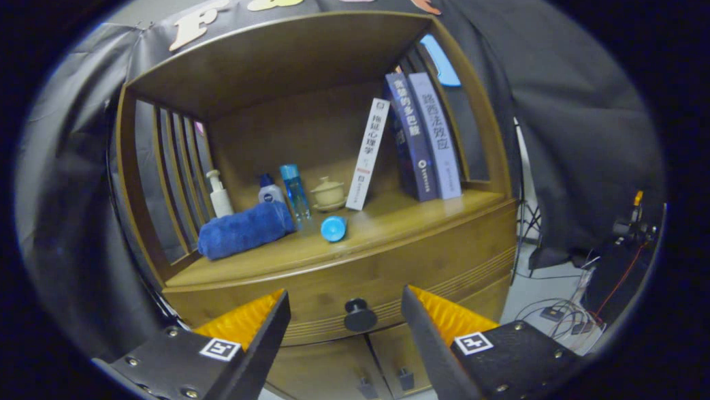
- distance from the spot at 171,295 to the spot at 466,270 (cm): 42.2
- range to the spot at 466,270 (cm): 27.1
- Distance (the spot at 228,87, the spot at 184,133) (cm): 15.9
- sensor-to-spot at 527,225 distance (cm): 95.8
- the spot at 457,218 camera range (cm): 27.1
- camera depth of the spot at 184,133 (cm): 38.7
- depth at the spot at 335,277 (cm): 23.5
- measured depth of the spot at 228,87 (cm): 37.9
